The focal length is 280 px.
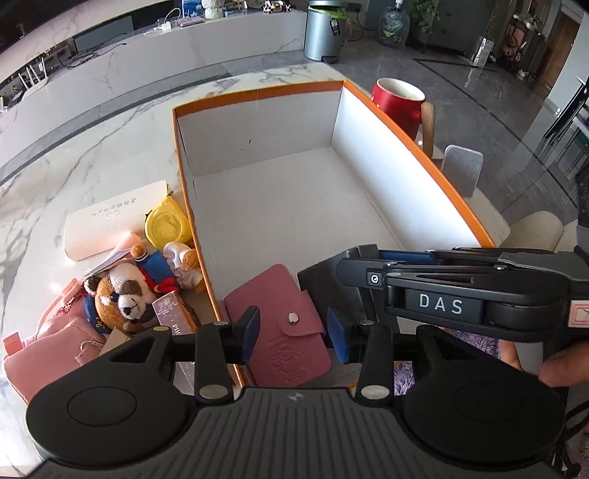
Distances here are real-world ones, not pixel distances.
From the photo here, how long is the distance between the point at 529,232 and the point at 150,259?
2.081ft

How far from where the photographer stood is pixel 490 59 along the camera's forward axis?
229.5cm

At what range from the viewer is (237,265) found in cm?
28.0

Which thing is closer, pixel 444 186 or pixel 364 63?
pixel 444 186

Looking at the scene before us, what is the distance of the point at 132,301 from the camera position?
197 millimetres

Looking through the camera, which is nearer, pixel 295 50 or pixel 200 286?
pixel 200 286

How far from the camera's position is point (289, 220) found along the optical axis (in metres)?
0.312

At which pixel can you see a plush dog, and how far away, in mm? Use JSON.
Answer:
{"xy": [125, 295], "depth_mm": 195}

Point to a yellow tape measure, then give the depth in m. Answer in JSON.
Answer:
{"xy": [166, 225], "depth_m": 0.264}

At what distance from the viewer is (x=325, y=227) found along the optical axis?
0.311 meters

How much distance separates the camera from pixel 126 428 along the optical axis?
0.131ft

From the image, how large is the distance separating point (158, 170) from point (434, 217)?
0.353 m

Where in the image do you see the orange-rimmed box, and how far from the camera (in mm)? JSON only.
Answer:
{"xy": [258, 92], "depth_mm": 266}

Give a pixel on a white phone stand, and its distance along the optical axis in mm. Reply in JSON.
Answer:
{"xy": [462, 170], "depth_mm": 290}

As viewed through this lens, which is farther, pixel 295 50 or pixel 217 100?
pixel 295 50

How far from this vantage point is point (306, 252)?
292mm

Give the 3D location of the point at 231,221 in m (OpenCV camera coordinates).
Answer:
(-0.071, -0.026, 0.306)

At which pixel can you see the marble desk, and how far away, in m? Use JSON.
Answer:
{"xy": [92, 147], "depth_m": 0.376}

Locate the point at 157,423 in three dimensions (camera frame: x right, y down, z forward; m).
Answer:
(-0.029, 0.038, 0.044)

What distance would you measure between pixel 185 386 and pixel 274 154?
0.296 meters

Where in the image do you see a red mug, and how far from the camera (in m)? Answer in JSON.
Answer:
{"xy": [398, 101], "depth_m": 0.331}

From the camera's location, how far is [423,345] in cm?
7.8

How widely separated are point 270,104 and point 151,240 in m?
0.199
